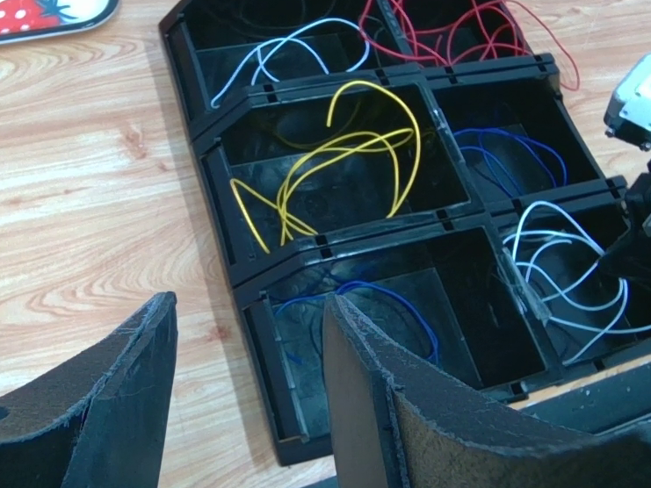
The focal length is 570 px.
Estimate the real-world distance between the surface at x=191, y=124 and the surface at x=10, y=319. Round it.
19 cm
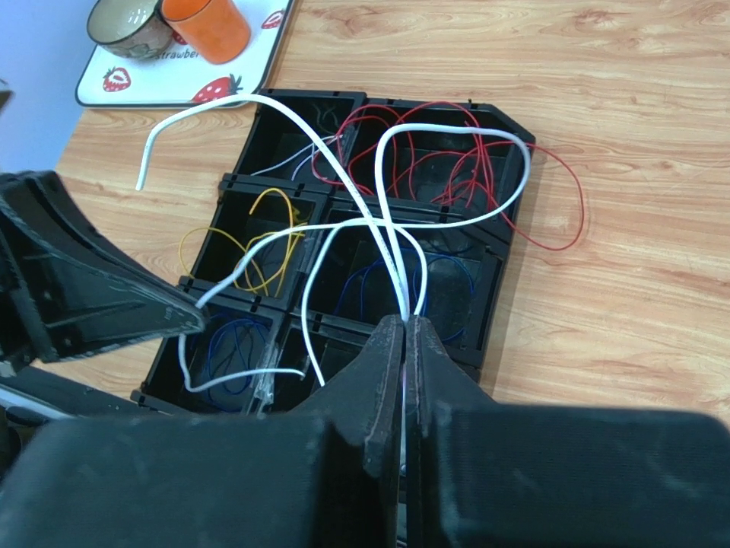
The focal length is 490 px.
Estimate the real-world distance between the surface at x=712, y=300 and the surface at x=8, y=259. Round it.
51 cm
